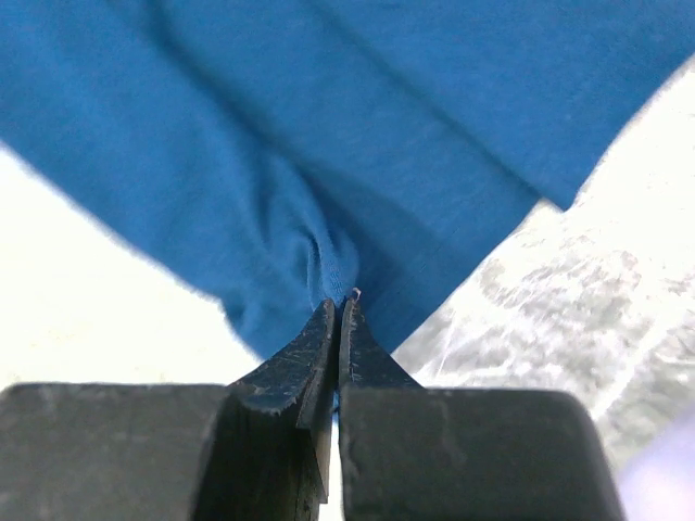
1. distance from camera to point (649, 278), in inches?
7.7 in
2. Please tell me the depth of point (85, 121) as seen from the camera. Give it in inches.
7.5 in
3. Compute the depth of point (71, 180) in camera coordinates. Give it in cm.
20.1 cm
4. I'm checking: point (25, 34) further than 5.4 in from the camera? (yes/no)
Yes
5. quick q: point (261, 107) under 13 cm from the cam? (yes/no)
No
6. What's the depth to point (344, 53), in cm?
18.0 cm
